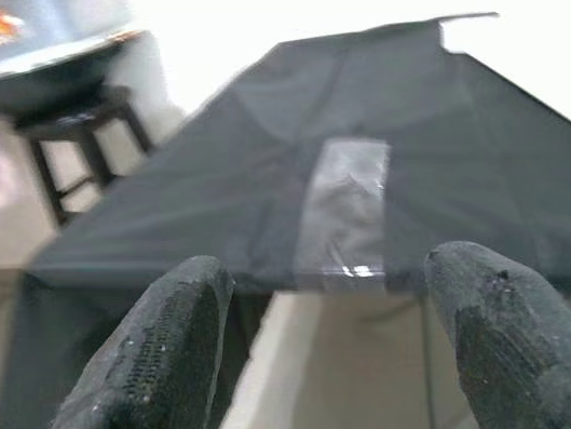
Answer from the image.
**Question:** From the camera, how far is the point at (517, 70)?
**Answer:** Roughly 19.4 in from the viewpoint.

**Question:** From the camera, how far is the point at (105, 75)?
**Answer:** Roughly 37.3 in from the viewpoint.

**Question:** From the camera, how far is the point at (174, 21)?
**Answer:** Roughly 38.6 in from the viewpoint.

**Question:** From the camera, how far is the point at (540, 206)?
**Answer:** Roughly 11.3 in from the viewpoint.

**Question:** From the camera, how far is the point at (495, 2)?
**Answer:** Roughly 33.7 in from the viewpoint.

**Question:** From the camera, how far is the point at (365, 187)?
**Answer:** Roughly 14.0 in from the viewpoint.

